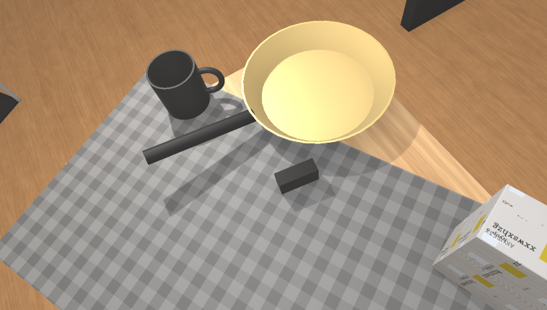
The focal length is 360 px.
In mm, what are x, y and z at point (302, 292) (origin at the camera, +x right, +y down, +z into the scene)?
(37, 179, 470)

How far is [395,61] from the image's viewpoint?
144.7cm

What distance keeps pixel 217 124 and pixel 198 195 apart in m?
0.111

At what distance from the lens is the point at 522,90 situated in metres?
1.319

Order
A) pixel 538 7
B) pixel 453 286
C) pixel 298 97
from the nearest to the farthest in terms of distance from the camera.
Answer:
pixel 453 286 → pixel 298 97 → pixel 538 7

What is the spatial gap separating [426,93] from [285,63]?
35.93 inches

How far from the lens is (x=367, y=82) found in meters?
0.602

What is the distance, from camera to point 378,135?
0.559 metres

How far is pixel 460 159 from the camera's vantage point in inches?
48.38

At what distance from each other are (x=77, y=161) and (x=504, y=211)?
1.994 feet

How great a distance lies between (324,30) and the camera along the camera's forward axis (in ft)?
2.054

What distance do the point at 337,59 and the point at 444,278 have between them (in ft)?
1.253

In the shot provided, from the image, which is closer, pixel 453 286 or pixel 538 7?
pixel 453 286

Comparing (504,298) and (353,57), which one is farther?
(353,57)

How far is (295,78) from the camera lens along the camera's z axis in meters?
0.623

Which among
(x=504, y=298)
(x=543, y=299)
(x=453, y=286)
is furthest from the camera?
(x=453, y=286)

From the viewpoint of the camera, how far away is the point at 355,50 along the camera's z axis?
2.030 feet

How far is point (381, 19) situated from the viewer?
1.556 m

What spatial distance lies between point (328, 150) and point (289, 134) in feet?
0.218

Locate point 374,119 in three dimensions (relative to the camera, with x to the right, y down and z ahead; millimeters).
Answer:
(146, -51, 521)

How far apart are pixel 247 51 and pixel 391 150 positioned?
1146mm

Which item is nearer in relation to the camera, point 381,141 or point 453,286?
point 453,286

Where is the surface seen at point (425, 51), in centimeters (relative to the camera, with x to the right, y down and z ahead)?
(60.9, -41.5, 145.1)
